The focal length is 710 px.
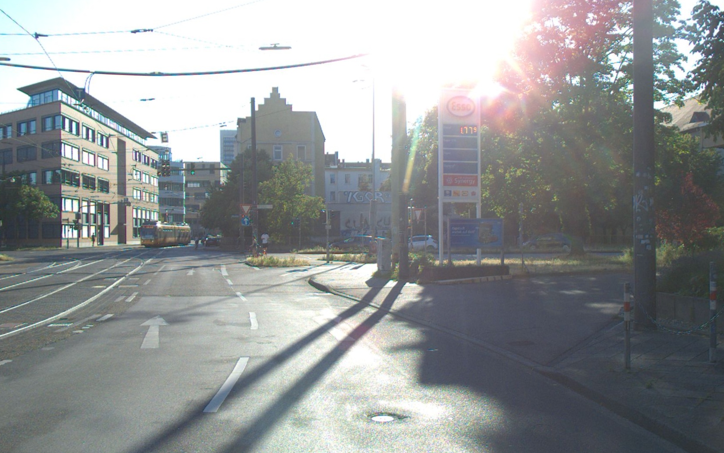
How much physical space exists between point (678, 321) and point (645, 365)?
3.77m

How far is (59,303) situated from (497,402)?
46.8 ft

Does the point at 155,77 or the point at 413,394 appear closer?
the point at 413,394

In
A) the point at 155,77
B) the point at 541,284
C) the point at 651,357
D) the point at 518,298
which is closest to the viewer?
the point at 651,357

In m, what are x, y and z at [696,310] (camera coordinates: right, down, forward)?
(5.31, 1.27, 11.07)

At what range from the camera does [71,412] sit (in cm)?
648

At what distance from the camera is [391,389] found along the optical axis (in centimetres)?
741

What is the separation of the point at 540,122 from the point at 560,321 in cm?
2341

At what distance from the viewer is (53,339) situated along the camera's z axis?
11447 millimetres

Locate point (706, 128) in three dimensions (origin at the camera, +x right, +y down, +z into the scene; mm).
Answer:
(5928, -1606, 12043)

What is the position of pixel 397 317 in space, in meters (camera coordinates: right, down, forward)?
(0.76, 1.87, 15.27)

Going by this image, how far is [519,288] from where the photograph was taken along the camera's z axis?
18784 millimetres

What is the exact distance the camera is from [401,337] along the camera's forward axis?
38.3ft

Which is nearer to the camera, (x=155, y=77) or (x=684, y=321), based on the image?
(x=684, y=321)

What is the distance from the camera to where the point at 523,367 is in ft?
29.2

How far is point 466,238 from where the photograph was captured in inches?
895

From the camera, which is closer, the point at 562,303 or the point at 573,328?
the point at 573,328

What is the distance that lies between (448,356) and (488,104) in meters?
24.5

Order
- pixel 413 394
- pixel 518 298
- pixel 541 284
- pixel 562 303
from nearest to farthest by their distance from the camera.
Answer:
pixel 413 394, pixel 562 303, pixel 518 298, pixel 541 284

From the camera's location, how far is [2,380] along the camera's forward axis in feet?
26.6

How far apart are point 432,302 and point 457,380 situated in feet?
28.7

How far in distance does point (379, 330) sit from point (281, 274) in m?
20.0

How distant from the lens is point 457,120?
29.5 m
